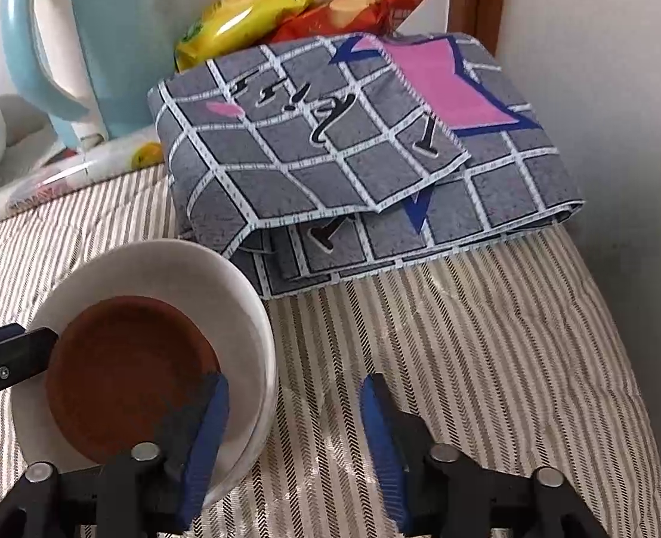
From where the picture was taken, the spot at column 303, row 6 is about 10.5in away.
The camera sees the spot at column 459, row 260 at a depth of 8.5in.
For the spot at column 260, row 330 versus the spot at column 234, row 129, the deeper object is the spot at column 234, row 129.
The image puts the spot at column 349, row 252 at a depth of 8.2in.
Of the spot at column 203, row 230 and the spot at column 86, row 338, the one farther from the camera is the spot at column 203, row 230.
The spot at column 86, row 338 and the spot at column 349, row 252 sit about 5.7in from each other.
